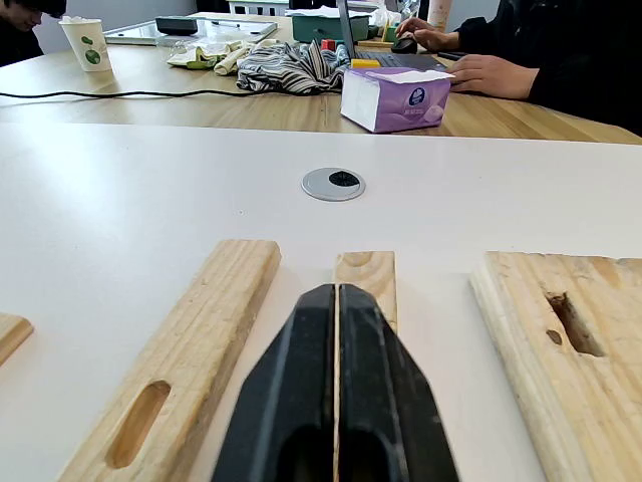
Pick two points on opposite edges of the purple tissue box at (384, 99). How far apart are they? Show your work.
Physical span ≈ 15.2 cm
Edges: (342, 99), (446, 99)
Span in the image = 446 − 342 = 104 px
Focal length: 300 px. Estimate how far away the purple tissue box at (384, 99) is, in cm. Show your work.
Depth = focal length × physical span / span in the image = 300 × 15.2 / 104 = 43.8 cm
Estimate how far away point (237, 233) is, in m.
0.225
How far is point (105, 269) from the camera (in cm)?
19.2
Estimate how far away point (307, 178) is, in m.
0.290
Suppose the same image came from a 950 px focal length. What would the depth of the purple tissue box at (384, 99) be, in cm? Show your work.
Depth = focal length × physical span / span in the image = 950 × 15.2 / 104 = 138.8 cm
